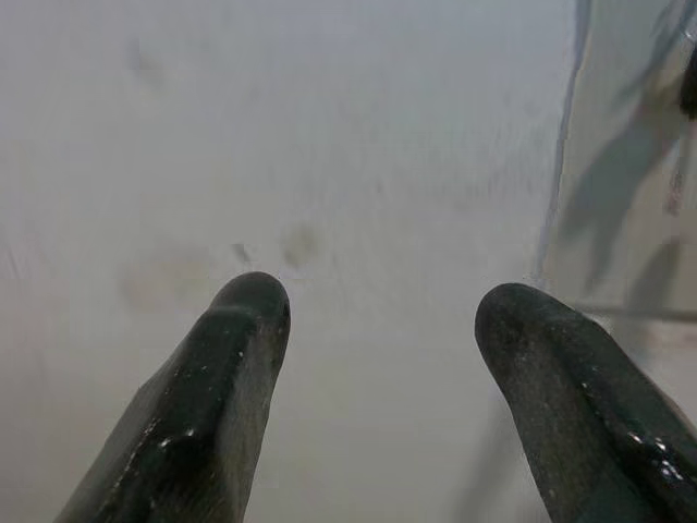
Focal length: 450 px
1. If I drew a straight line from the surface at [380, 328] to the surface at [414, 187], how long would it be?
95 mm
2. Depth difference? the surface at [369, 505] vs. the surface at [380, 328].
63 mm
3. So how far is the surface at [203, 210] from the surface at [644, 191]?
250 mm
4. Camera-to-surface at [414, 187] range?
251 mm
